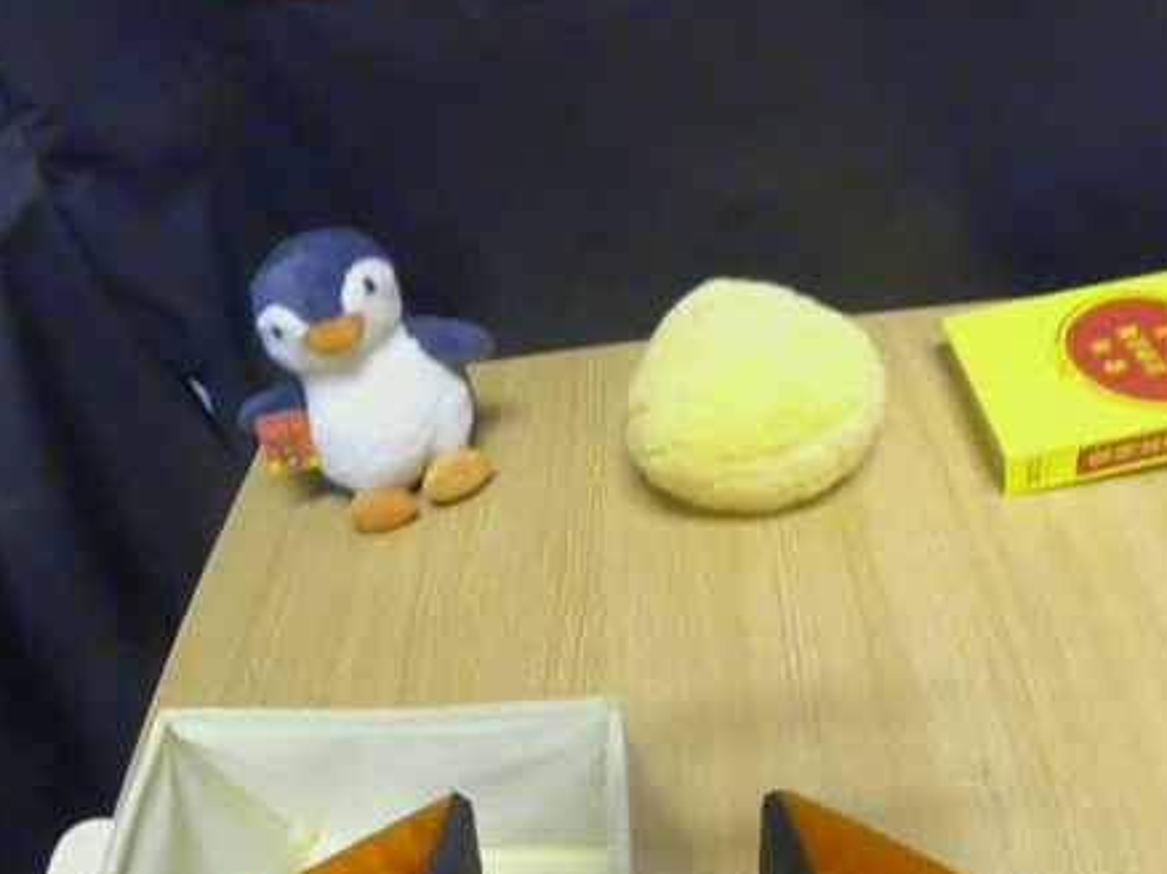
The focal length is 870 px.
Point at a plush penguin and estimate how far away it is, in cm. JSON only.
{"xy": [363, 379], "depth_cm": 55.3}
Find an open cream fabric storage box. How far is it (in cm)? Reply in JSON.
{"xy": [374, 798], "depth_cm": 32.0}
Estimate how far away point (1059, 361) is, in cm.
54.7
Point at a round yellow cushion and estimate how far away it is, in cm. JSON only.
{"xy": [755, 393], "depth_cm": 49.0}
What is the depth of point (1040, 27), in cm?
56.0
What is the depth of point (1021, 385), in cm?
54.1
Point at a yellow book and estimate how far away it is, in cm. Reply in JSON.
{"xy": [1136, 371], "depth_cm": 51.3}
